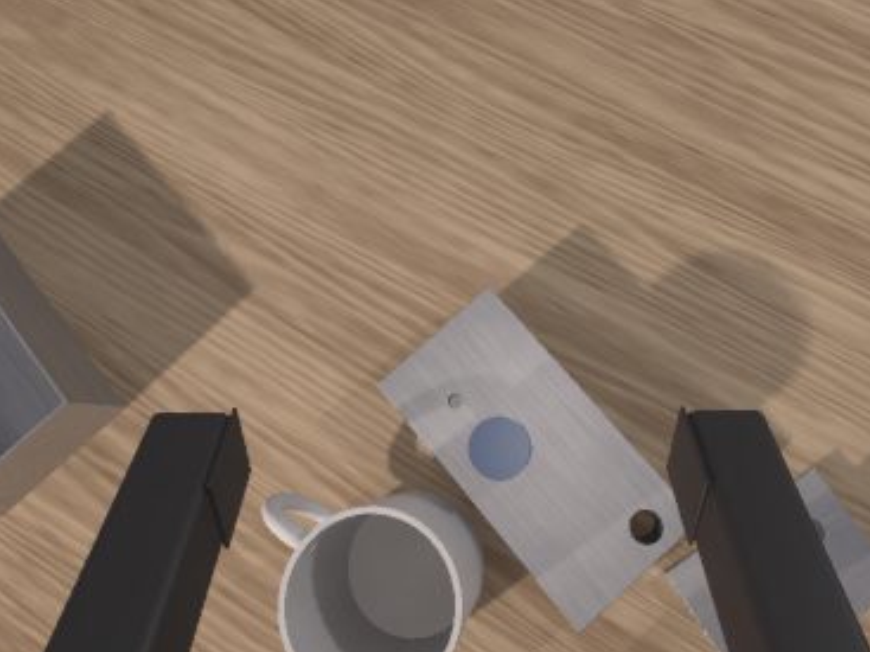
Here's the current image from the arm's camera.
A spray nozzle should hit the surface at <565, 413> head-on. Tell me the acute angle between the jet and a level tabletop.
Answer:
Approx. 90°
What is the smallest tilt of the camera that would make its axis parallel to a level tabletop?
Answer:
Approx. 78°
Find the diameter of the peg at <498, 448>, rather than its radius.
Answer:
Approx. 3.2 centimeters
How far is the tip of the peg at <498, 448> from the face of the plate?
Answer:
Approx. 3.1 centimeters
